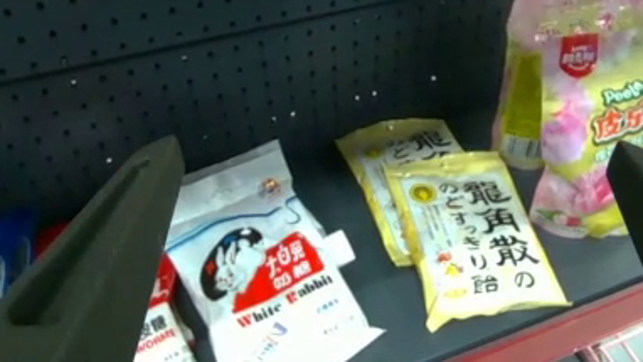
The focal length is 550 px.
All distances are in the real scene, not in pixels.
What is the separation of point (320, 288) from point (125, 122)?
256 millimetres

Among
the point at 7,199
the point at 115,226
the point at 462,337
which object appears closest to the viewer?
the point at 115,226

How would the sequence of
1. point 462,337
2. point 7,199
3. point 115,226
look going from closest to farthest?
1. point 115,226
2. point 462,337
3. point 7,199

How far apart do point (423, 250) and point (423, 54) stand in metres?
0.24

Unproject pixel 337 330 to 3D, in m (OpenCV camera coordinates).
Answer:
(0.014, 0.128, 0.469)

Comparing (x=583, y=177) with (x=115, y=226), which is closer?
(x=115, y=226)

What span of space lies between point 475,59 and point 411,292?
305mm

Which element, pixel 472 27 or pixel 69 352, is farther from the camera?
pixel 472 27

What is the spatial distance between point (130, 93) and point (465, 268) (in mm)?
356

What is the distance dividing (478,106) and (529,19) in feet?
0.66

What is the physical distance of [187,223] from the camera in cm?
52.0

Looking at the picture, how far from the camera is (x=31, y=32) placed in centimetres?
47.4

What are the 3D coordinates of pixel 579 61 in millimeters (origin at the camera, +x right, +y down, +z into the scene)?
(224, -103, 462)

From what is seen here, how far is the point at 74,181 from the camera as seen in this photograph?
1.896ft

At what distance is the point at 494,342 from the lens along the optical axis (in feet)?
1.57

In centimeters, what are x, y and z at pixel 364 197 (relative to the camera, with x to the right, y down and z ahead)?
(4.7, 1.8, 59.0)

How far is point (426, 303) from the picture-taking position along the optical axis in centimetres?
49.3

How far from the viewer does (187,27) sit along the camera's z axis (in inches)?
20.40

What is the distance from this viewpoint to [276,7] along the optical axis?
0.53 m

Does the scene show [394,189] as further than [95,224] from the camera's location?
Yes

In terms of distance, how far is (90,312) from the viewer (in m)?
0.08

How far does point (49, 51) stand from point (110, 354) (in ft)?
1.53

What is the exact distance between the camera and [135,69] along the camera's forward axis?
20.71 inches
